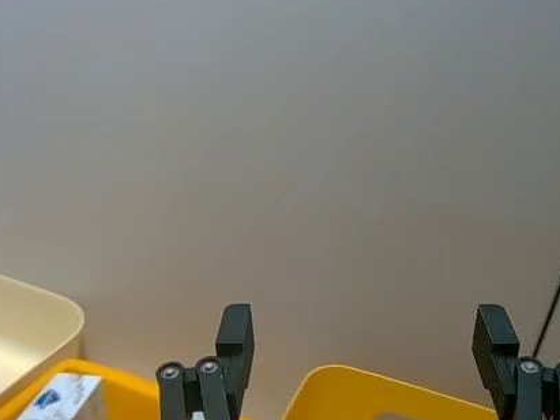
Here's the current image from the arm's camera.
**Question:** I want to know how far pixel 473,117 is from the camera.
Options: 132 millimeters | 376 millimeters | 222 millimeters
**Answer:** 376 millimeters

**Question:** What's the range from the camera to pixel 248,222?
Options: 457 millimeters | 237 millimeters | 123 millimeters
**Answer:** 457 millimeters

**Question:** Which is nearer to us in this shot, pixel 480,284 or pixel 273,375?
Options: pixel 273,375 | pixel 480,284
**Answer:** pixel 480,284

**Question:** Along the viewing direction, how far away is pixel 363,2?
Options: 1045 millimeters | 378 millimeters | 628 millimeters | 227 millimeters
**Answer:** 378 millimeters

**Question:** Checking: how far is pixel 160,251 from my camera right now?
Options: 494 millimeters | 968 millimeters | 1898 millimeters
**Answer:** 494 millimeters

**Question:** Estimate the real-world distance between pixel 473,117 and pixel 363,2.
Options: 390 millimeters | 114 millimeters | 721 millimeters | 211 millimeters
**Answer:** 114 millimeters

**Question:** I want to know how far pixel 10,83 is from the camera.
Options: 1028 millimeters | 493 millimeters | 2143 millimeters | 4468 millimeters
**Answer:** 493 millimeters

